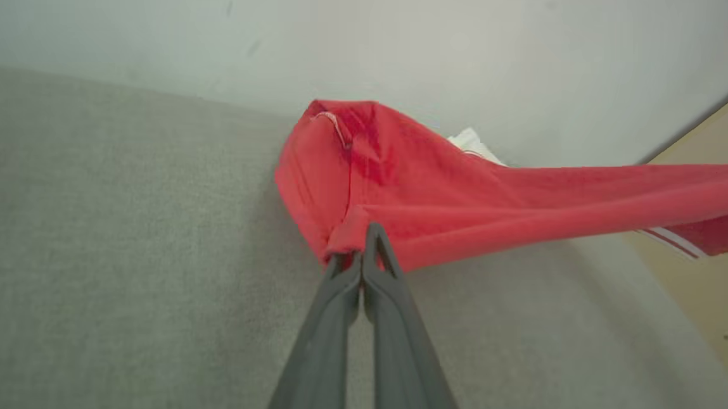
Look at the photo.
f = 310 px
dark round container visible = No.
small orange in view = No.
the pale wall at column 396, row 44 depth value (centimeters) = 42.1
